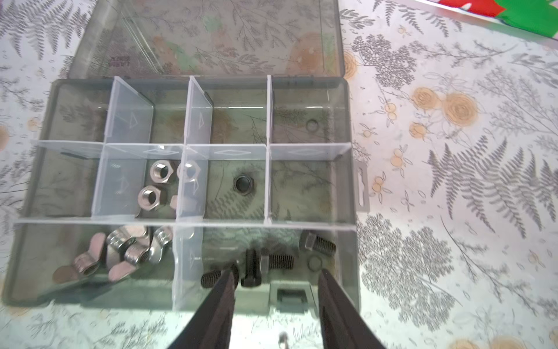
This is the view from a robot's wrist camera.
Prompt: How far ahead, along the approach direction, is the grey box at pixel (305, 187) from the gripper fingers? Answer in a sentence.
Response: Counting only the direction the gripper points, the grey box at pixel (305, 187) is ahead of the jaw tips by 12.7 cm.

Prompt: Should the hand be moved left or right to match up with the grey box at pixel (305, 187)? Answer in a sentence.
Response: To line up with the grey box at pixel (305, 187), the gripper must shift right.

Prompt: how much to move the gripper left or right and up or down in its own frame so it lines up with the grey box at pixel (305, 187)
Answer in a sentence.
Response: It's 3.1 cm to the right and 2.5 cm down in the gripper's frame.

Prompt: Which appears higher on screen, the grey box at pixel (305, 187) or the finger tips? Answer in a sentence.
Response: The grey box at pixel (305, 187) is higher in the camera image.

